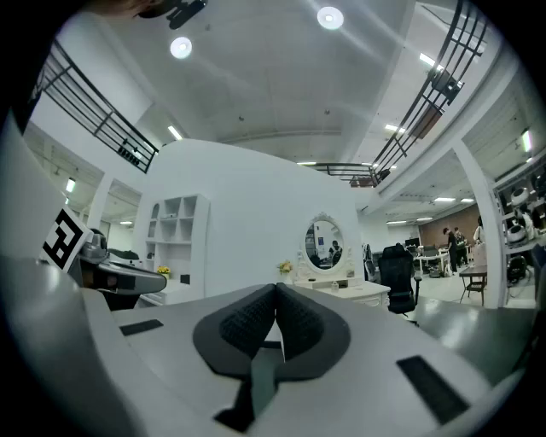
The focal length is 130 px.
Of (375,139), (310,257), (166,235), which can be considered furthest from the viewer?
(375,139)

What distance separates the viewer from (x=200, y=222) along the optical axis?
64.55 inches

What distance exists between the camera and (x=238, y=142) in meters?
5.46

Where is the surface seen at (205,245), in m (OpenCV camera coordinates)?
(-0.985, 0.376, 1.694)

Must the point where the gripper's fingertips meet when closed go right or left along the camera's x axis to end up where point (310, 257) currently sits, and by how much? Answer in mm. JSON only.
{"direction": "right", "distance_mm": 430}

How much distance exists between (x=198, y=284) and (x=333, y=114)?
6619 millimetres

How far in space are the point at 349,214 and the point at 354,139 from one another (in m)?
5.30

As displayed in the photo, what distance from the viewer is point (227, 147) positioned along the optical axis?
2182 mm

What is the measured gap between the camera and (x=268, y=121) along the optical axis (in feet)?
15.06

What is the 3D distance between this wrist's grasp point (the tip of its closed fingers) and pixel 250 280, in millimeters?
1582

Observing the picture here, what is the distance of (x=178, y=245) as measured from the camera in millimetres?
1733

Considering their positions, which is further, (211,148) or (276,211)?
(211,148)

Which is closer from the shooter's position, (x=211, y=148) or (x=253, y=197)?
(x=253, y=197)

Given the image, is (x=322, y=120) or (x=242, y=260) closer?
(x=242, y=260)

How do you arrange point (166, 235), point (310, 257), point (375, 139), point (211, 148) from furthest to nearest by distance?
1. point (375, 139)
2. point (211, 148)
3. point (166, 235)
4. point (310, 257)

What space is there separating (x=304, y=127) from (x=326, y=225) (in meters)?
5.26

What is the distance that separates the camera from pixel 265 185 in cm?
182.5

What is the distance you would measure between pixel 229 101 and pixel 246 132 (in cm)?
152.6

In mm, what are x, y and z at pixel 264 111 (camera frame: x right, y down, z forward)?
(-374, -4141, 4148)

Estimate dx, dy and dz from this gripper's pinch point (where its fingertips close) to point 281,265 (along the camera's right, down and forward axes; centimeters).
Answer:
(8.0, 46.9, 131.1)

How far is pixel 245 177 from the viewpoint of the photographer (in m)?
1.91

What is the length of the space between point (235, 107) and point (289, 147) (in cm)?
303.4

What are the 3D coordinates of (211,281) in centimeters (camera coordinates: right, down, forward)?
(-85.9, 84.5, 155.7)

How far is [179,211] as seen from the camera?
1.64m

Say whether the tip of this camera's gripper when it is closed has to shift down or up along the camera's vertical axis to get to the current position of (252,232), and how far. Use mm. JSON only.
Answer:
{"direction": "down", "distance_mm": 124}

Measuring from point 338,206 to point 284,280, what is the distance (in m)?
1.16

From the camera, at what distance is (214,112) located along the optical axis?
396.2 centimetres
